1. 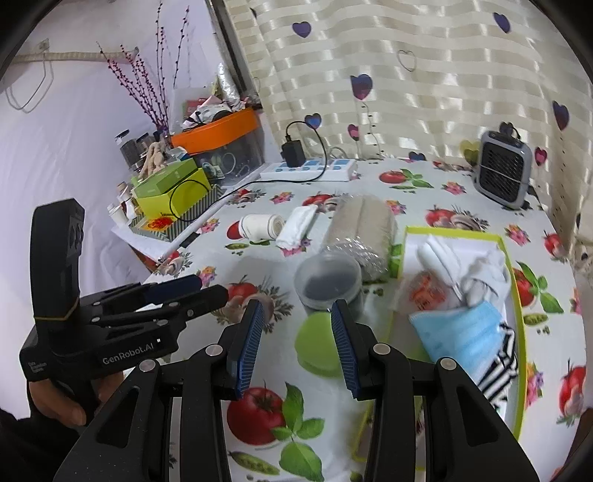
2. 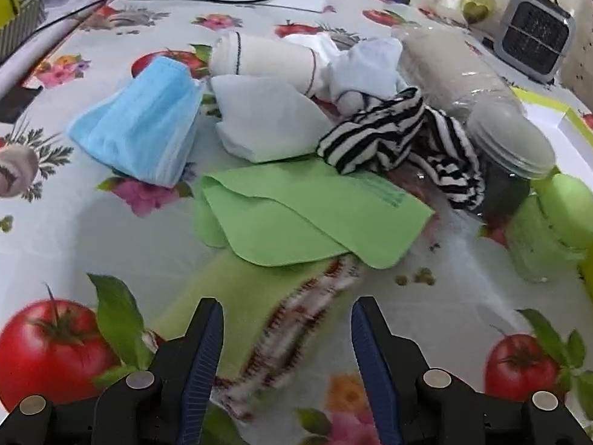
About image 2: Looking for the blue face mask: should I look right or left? Left.
